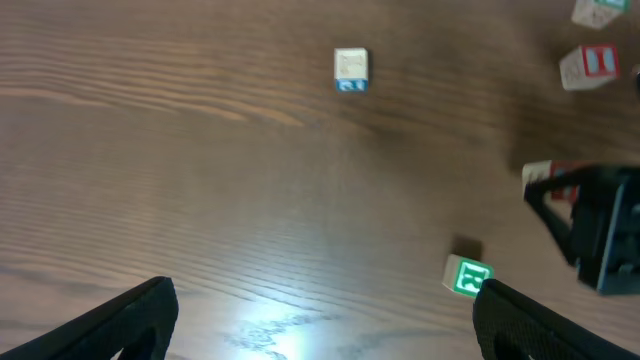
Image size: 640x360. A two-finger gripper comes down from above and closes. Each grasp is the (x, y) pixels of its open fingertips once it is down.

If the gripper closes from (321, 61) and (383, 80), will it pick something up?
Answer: Yes

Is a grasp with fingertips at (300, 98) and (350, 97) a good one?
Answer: No

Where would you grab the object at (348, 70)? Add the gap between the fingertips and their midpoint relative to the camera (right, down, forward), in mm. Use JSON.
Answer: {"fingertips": [[325, 76], [375, 74]], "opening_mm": 50, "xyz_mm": [29, -107, 330]}

